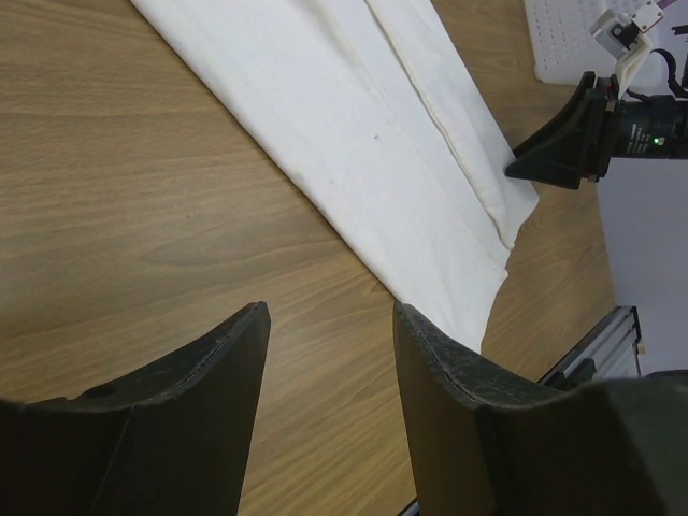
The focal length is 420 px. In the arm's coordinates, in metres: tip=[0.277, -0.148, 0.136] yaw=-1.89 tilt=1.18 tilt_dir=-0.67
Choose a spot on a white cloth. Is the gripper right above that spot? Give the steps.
White cloth: at (357, 94)
Spot straight below the gripper: (197, 319)
Error right in the image: about 0.119 m
Error up in the image: about 0.185 m
Image right, in the arm's axes = (cos(yaw), sin(yaw)) = (cos(-1.89), sin(-1.89)) = (-0.314, -0.949)
Image up, in the arm's axes = (-sin(yaw), cos(yaw)) = (0.949, -0.314)
Move = error right * image right + error up * image up = 0.119 * (-0.314, -0.949) + 0.185 * (0.949, -0.314) = (0.138, -0.171) m
New position = tip + move = (0.277, -0.148) + (0.138, -0.171) = (0.415, -0.319) m
Distance to move = sqrt(0.138^2 + (-0.171)^2) = 0.220 m
Lined up (within 0.02 m)? 0.220 >= 0.02, so no
